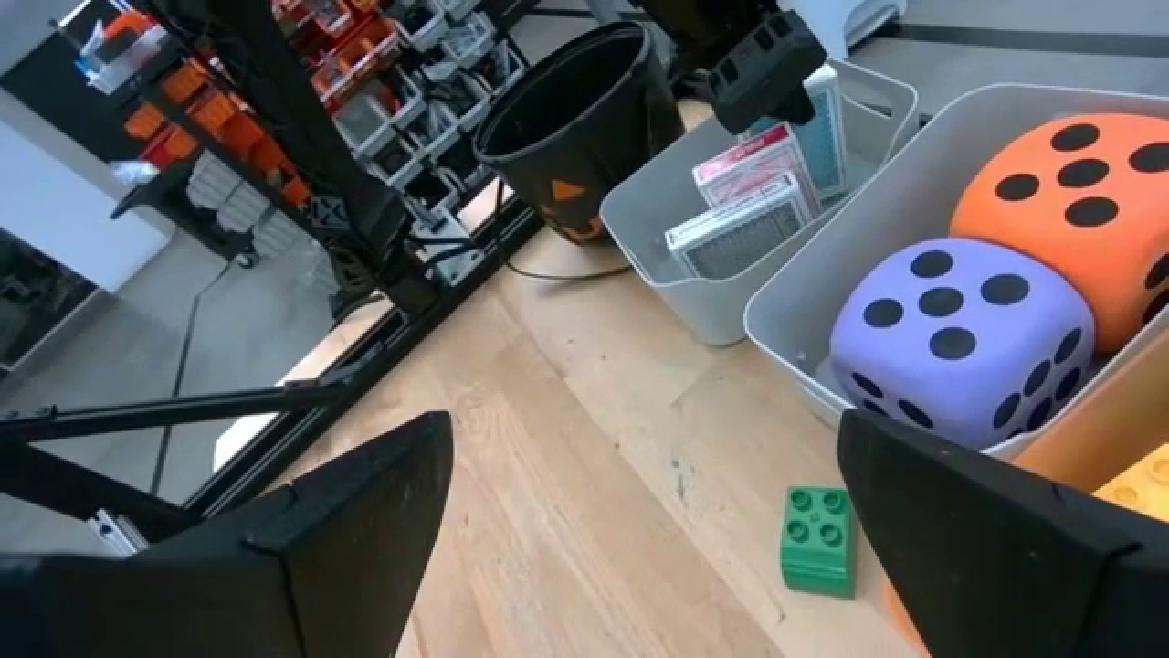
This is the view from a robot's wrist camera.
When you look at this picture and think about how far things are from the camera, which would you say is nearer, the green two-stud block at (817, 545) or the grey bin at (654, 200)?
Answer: the green two-stud block
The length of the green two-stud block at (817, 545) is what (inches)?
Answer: ~1.9 inches
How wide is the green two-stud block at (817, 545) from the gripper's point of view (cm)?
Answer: ~3.3 centimeters
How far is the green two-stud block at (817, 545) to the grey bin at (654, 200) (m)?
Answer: ~0.278 meters
